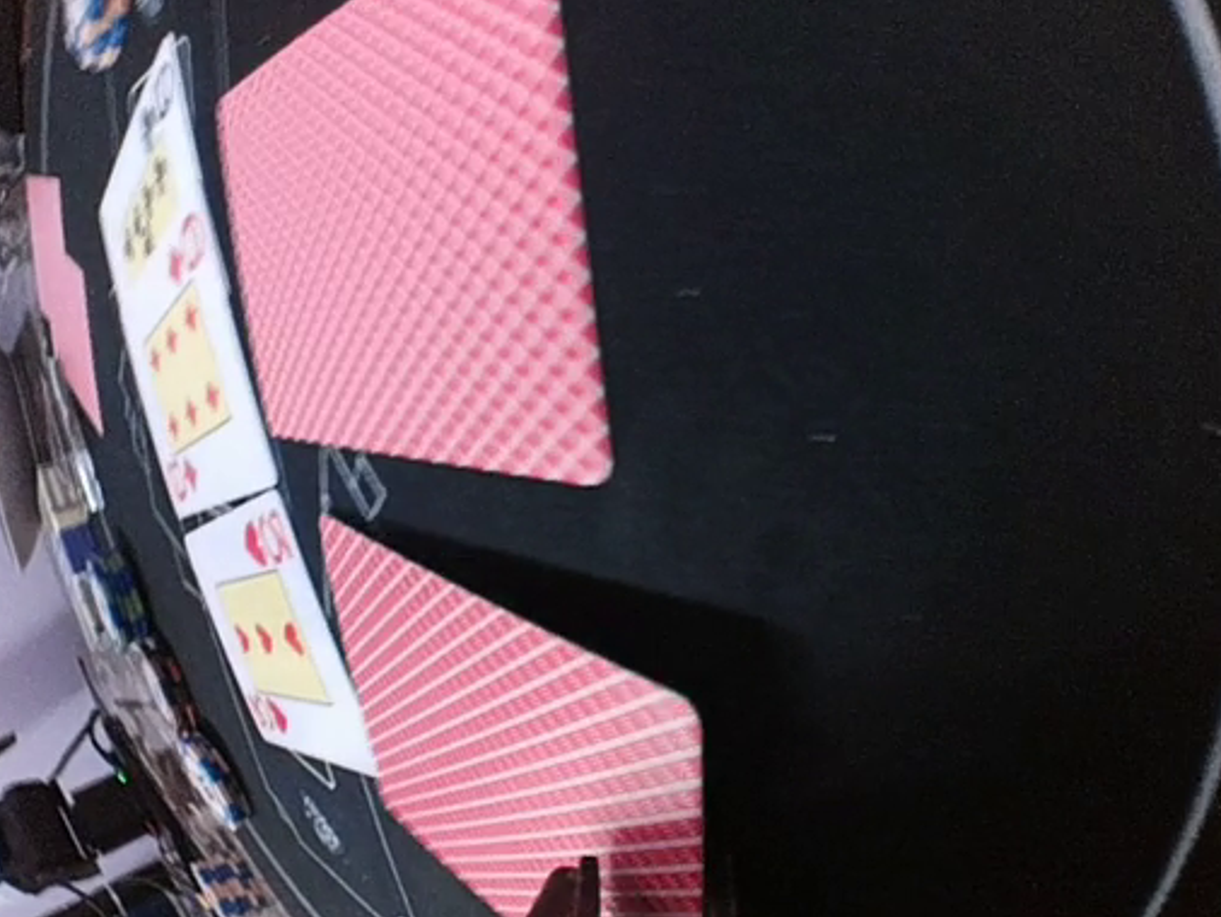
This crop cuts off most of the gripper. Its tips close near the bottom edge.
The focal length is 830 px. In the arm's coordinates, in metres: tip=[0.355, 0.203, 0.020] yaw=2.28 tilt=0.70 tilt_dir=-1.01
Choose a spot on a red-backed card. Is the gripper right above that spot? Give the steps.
Red-backed card: at (396, 150)
Going straight down, the gripper lands at: (654, 898)
Error right in the picture ≈ -0.045 m
Error up in the picture ≈ 0.087 m
Picture right, in the arm's axes = (cos(yaw), sin(yaw)) = (cos(2.28), sin(2.28)) = (-0.651, 0.759)
Picture up, in the arm's axes = (-sin(yaw), cos(yaw)) = (-0.759, -0.651)
Move = error right × picture right + error up × picture up = -0.045 × (-0.651, 0.759) + 0.087 × (-0.759, -0.651) = (-0.037, -0.091) m
New position = tip + move = (0.355, 0.203) + (-0.037, -0.091) = (0.318, 0.112) m
Length of the move = √((-0.037)² + (-0.091)²) = 0.098 m
Lined up (within 0.02 m)? 0.098 ≥ 0.02, so no
